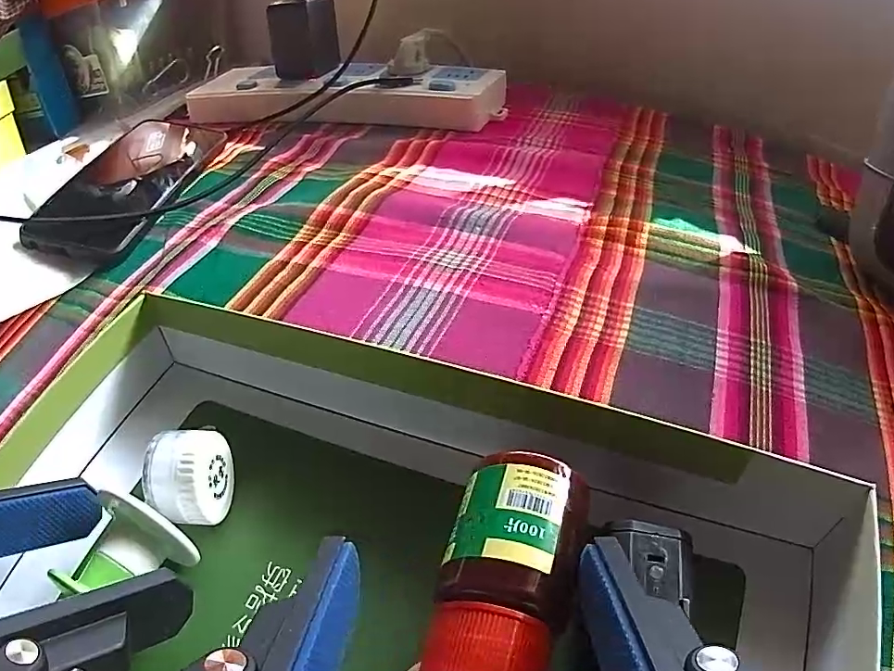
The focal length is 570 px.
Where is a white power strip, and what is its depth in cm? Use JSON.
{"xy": [445, 98], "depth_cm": 32.6}
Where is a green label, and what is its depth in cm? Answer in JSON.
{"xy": [511, 512], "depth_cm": 12.0}
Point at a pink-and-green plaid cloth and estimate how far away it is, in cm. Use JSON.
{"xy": [645, 261], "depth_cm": 24.3}
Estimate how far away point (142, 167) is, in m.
0.29
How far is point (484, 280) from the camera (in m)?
0.23
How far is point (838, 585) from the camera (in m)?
0.12
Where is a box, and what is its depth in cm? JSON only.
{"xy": [804, 521], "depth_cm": 13.7}
